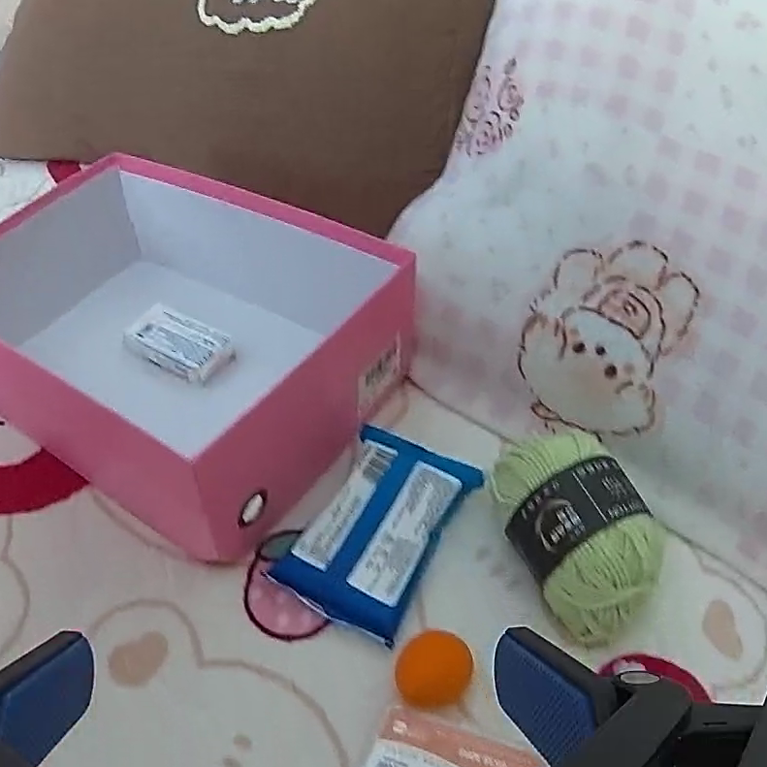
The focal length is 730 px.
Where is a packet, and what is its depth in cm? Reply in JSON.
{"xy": [361, 557], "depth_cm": 39.0}
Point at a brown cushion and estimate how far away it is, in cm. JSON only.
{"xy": [324, 92], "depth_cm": 50.3}
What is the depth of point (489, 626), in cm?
37.4
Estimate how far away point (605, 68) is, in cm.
36.4
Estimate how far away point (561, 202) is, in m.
0.40
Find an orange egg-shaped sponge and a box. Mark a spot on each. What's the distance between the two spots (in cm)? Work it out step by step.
Orange egg-shaped sponge: pixel (436, 665), depth ≈ 33.1 cm
Box: pixel (33, 306), depth ≈ 52.8 cm
Offset in the image plane ≈ 34.9 cm
Depth offset = 52.8 − 33.1 = 19.7 cm
Distance = √(offset in the image plane² + depth offset²) = √(34.9² + 19.7²) = 40.1 cm
